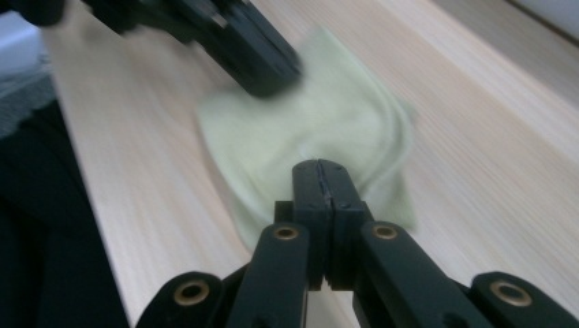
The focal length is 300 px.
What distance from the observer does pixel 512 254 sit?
11.4cm

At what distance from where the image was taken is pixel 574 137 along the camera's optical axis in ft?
0.43

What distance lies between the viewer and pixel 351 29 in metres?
0.17

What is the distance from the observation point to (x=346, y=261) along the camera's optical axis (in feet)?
0.23

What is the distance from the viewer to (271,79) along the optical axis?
0.13 metres

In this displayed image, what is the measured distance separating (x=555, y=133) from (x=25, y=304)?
331 millimetres

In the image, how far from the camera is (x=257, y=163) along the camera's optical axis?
0.462 ft

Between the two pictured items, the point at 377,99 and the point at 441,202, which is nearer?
the point at 441,202

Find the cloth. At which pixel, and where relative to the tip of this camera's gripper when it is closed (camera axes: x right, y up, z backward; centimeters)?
(328, 123), offset (1.0, 2.6, -3.1)

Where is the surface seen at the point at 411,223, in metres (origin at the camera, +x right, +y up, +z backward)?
(0.051, -0.025, -0.122)

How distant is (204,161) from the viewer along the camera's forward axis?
0.14 meters

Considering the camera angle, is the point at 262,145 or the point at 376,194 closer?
the point at 376,194

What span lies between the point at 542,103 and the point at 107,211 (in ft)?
0.70

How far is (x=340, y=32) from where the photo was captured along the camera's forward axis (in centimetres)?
17.2

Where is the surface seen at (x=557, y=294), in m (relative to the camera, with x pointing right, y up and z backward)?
(0.097, -0.047, -0.107)

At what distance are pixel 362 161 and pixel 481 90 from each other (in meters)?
0.08

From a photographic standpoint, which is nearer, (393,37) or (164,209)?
(164,209)

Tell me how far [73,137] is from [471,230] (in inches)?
7.81
